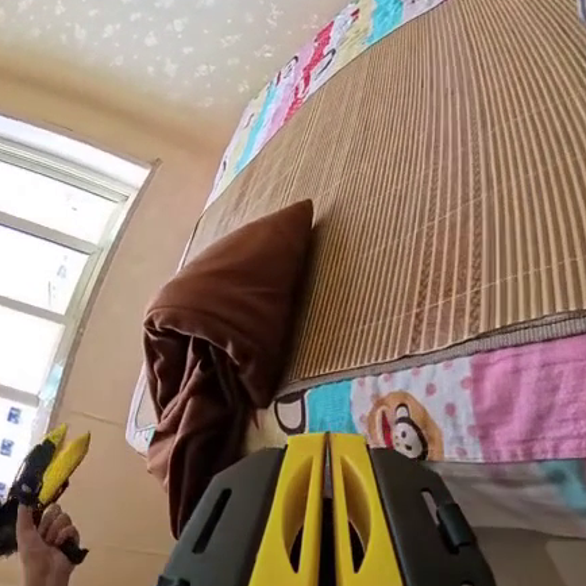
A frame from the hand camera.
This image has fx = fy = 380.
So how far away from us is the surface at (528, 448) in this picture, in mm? 177 mm
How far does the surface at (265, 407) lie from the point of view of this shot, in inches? 15 in
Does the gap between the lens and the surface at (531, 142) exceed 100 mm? yes
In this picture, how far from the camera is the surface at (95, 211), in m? 2.03 m
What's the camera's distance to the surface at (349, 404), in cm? 30 cm
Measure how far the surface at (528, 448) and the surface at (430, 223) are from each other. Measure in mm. 218 mm
